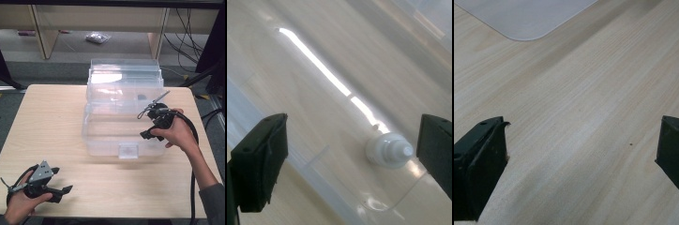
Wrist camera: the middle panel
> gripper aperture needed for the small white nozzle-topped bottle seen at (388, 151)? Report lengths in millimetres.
Roughly 42 mm.
